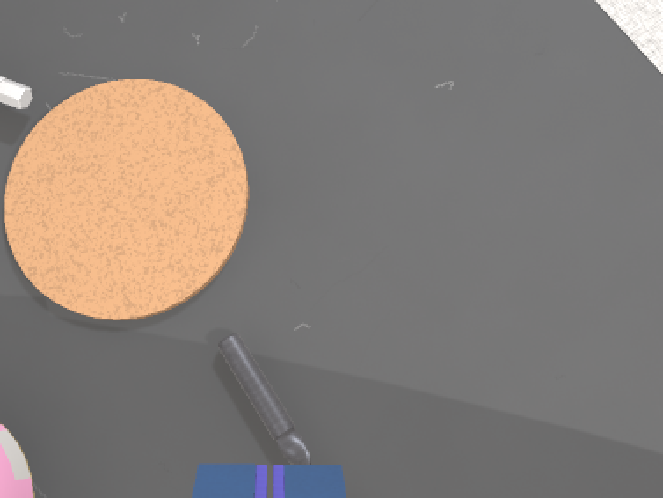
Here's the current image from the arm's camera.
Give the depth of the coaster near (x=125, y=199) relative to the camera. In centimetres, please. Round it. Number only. 26
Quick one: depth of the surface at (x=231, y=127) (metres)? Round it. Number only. 0.27
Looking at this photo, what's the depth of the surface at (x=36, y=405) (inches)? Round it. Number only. 10
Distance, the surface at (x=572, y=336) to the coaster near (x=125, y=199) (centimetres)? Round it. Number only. 17
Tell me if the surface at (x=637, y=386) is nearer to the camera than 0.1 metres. Nope.
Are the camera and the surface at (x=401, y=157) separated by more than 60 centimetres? Nope.
